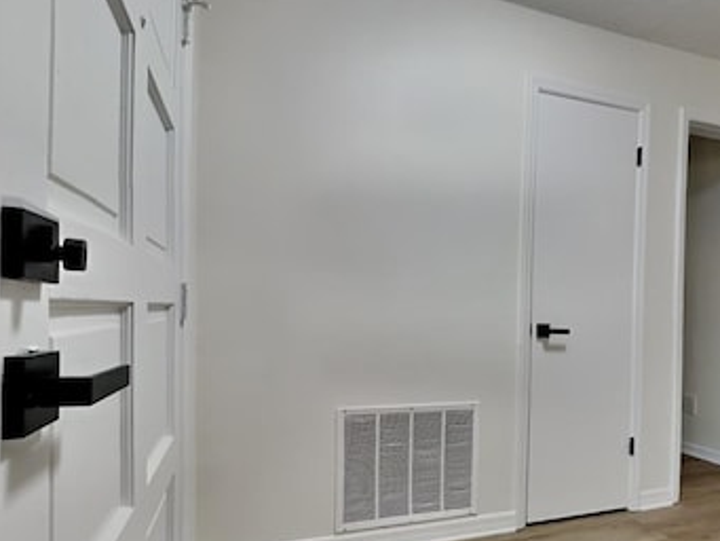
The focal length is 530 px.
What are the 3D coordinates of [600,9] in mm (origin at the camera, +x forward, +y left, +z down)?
(2354, -1078, -1167)

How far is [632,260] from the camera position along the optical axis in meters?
2.57

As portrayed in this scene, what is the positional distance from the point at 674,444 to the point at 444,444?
4.42ft

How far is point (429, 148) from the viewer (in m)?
2.19

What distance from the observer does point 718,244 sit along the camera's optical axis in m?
3.35

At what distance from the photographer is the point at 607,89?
2.51 metres

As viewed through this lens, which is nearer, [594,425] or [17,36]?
[17,36]

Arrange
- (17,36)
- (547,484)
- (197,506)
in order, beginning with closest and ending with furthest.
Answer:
1. (17,36)
2. (197,506)
3. (547,484)

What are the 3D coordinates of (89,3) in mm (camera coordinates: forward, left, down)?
(602, 307, -304)

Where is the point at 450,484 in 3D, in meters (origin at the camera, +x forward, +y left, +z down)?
(2.20, -0.38, 0.88)

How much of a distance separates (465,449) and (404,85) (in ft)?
5.00

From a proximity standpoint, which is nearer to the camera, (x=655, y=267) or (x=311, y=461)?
(x=311, y=461)

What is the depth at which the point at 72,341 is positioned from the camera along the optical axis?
0.58 meters

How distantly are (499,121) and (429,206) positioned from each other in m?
0.52

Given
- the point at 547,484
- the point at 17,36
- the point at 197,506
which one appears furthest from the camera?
the point at 547,484

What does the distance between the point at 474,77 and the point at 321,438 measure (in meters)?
1.62

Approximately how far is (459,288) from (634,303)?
98 centimetres

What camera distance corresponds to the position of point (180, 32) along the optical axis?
1.40m

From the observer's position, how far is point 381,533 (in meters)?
2.09

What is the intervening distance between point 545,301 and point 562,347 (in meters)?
0.24

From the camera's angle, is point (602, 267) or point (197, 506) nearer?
point (197, 506)

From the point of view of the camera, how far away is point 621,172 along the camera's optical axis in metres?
2.54

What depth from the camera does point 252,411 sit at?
1.96 metres
